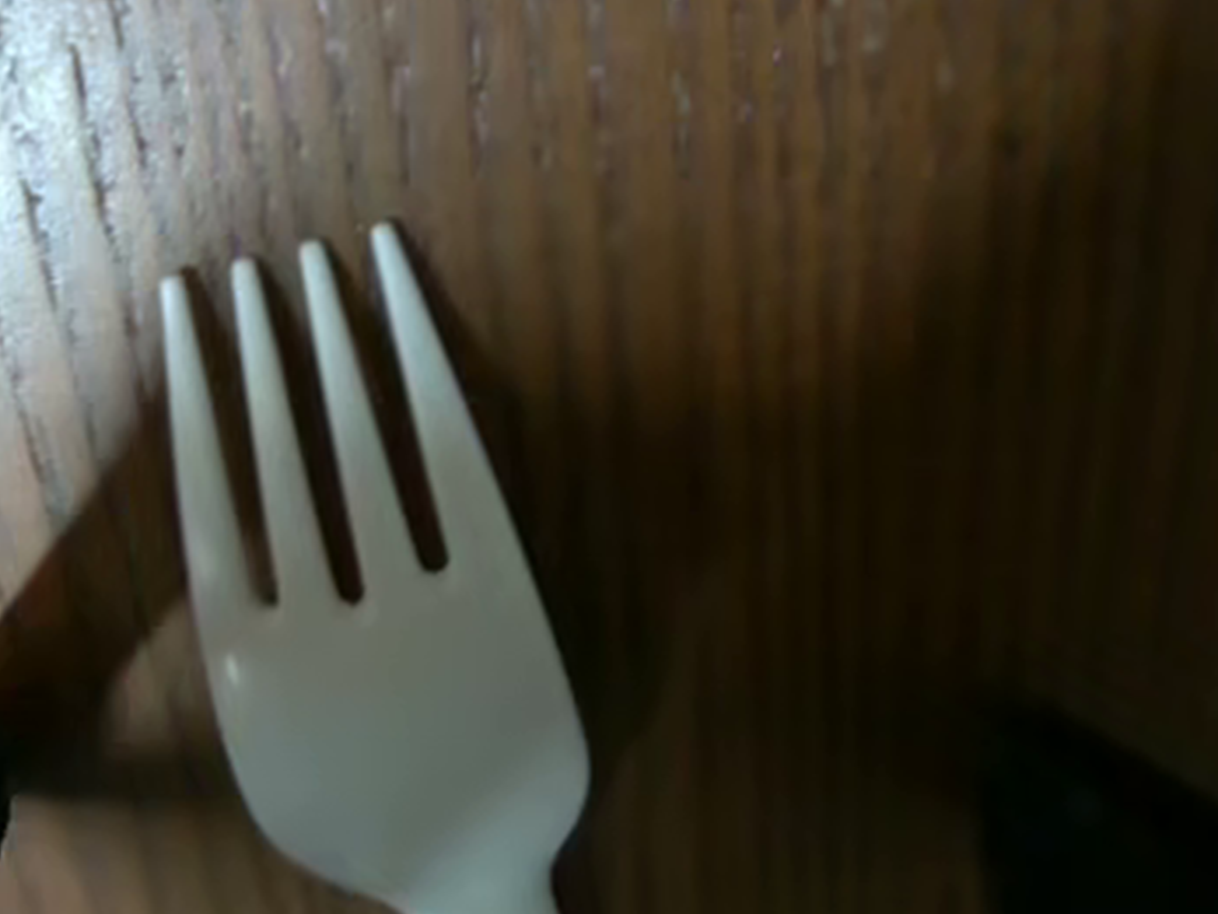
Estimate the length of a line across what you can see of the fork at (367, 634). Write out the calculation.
Actual size ≈ 2.7 cm
Edge pixels: (212, 681), (534, 585)
Size in pixels = √((534 - 212)² + (681 - 585)²) = 336 px
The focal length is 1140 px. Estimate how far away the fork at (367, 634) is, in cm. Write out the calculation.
Distance = focal length · actual size / size in pixels = 1140 · 2.7 / 336 = 9.2 cm
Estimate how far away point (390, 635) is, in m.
0.09
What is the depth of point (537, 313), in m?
0.08
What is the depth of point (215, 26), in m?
0.08
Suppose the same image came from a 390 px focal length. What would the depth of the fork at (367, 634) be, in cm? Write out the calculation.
Distance = focal length · actual size / size in pixels = 390 · 2.7 / 336 = 3.1 cm
